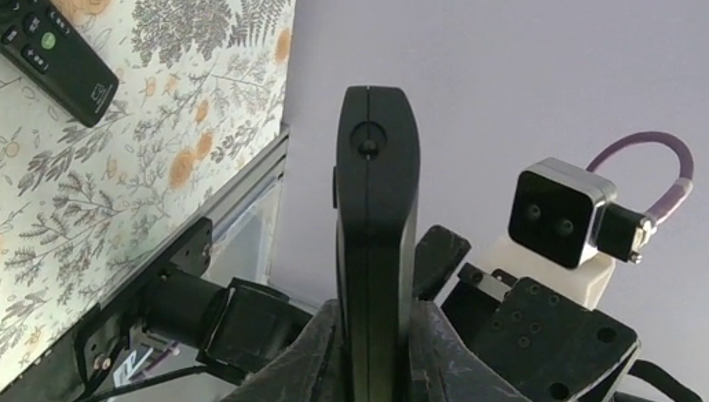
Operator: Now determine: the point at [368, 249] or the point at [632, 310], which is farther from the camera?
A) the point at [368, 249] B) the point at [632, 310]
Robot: B
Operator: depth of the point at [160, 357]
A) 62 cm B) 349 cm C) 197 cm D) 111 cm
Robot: A
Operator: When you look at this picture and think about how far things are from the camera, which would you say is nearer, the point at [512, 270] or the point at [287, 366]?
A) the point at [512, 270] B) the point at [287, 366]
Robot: B
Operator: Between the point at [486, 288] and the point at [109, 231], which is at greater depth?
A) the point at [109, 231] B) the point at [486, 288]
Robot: A
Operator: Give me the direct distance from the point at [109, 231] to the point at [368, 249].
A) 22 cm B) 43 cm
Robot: B
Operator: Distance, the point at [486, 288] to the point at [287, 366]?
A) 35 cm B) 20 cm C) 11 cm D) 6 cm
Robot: B
